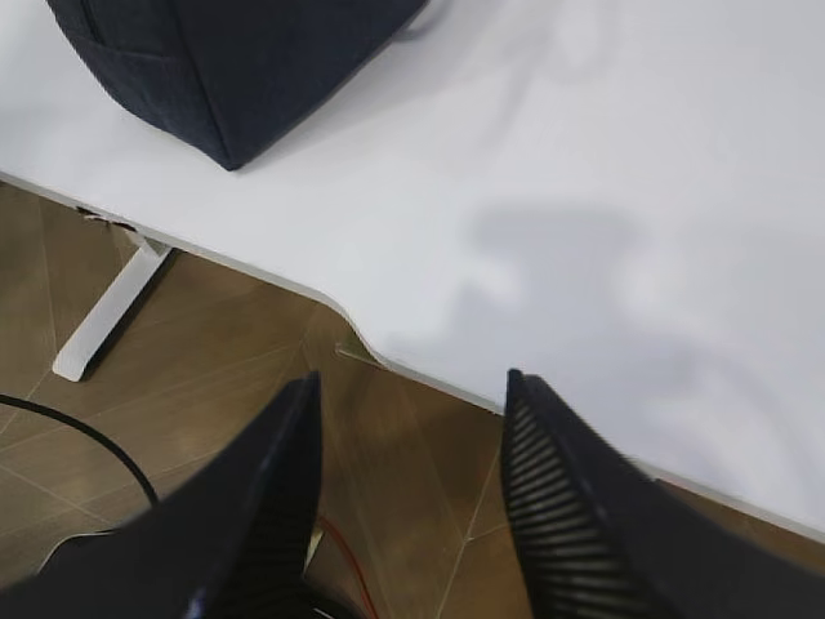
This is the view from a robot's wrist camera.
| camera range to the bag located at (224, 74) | 37.9 cm. |
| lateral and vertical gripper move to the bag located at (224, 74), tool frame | 10.4 cm left; 3.1 cm up. |
